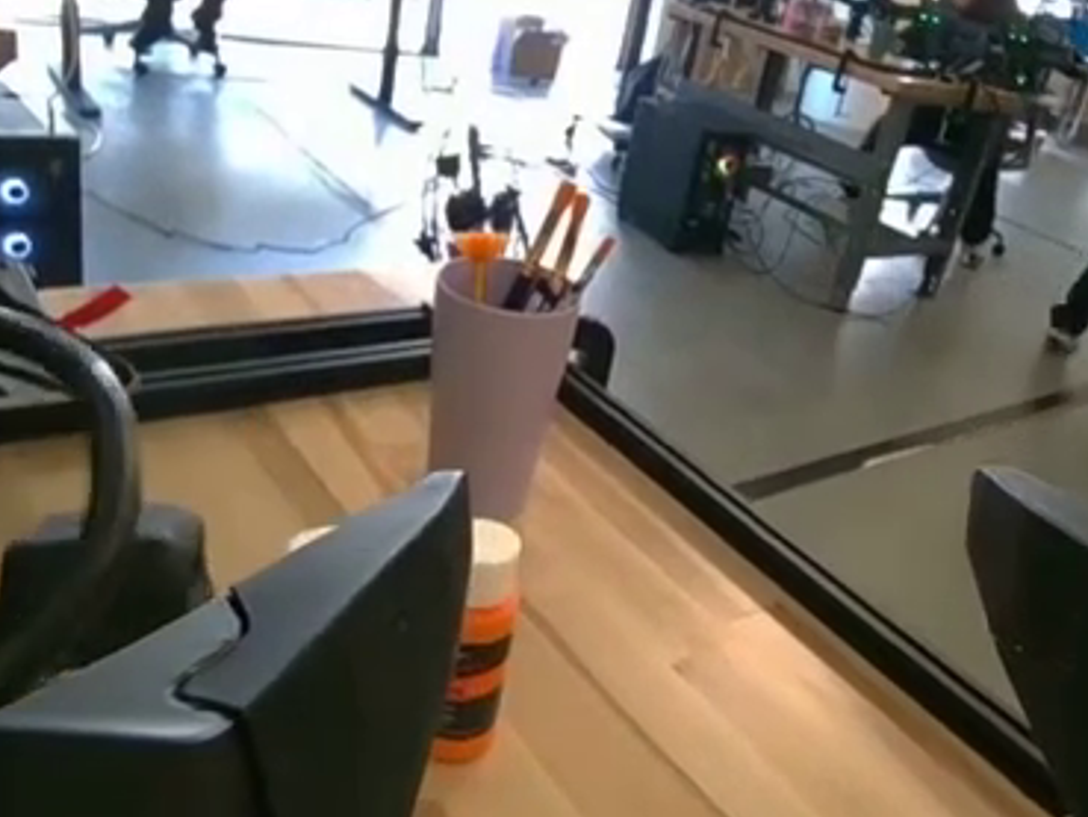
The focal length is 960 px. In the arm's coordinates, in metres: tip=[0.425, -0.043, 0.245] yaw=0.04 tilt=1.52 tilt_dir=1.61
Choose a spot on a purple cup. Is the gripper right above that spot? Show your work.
Purple cup: pixel (502, 349)
Spot straight below the gripper: below the picture
Error right in the picture: about -0.066 m
Error up in the picture: about 0.348 m
Picture right, in the arm's axes = (cos(yaw), sin(yaw)) = (cos(0.04), sin(0.04)) = (0.999, 0.040)
Picture up, in the arm's axes = (-sin(yaw), cos(yaw)) = (-0.040, 0.999)
Move = error right * picture right + error up * picture up = -0.066 * (0.999, 0.040) + 0.348 * (-0.040, 0.999) = (-0.080, 0.345) m
Goal = tip + move = (0.425, -0.043) + (-0.080, 0.345) = (0.345, 0.302) m
Distance to move = sqrt((-0.080)^2 + 0.345^2) = 0.354 m
Lined up (within 0.02 m)? 0.354 >= 0.02, so no
